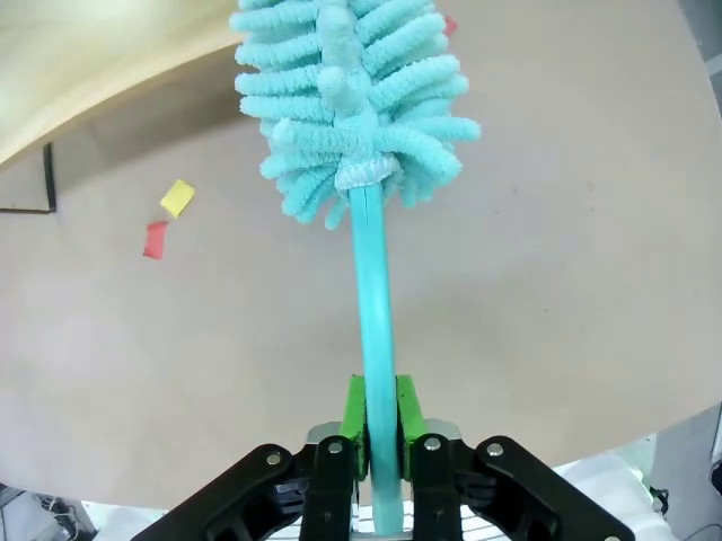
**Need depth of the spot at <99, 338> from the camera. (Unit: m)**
Relative to the camera, the spot at <99, 338> sits at a depth of 0.438 m.

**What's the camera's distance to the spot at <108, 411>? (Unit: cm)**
From the viewpoint of this photo, the spot at <108, 411> is 45.0 cm away.

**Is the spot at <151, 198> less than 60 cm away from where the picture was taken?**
Yes

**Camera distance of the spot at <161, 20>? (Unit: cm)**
The estimated depth of the spot at <161, 20> from the camera is 21.2 cm.

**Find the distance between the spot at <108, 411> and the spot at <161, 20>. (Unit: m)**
The distance from the spot at <108, 411> to the spot at <161, 20> is 0.453 m.

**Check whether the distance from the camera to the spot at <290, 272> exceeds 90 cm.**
No

